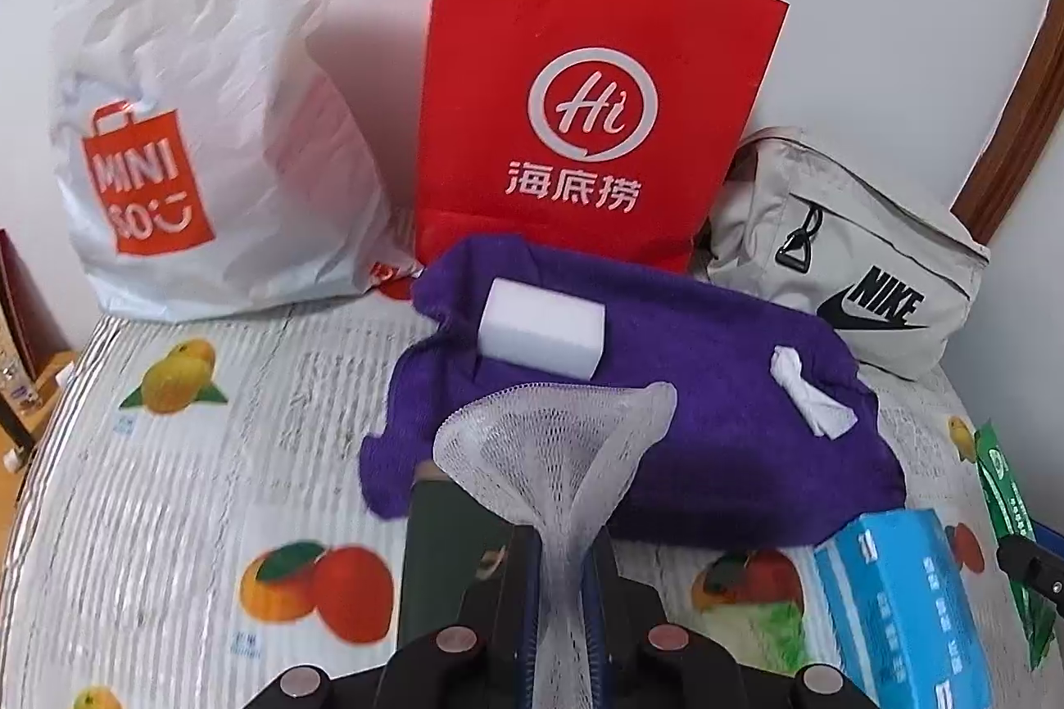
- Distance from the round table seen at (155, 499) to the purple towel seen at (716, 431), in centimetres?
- 37.0 cm
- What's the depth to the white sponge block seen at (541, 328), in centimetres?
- 31.8 cm
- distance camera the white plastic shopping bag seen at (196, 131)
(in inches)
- 6.9 in
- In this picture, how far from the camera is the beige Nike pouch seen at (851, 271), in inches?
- 15.2 in
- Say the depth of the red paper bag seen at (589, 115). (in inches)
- 11.6 in
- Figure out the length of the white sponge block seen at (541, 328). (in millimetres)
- 81 mm
